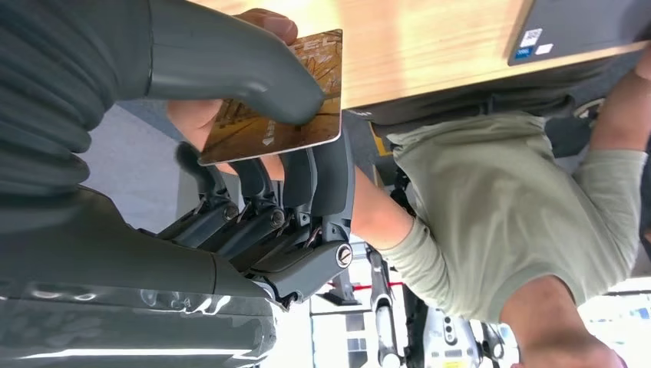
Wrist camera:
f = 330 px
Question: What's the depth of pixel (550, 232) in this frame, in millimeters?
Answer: 579 mm.

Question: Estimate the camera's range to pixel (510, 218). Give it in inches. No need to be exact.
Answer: 24 in.

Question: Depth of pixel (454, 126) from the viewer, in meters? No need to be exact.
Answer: 0.71 m.

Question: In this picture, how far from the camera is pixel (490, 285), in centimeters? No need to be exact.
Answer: 59 cm.

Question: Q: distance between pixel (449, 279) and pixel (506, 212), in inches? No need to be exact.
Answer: 6 in.

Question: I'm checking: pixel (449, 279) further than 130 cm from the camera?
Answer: No.

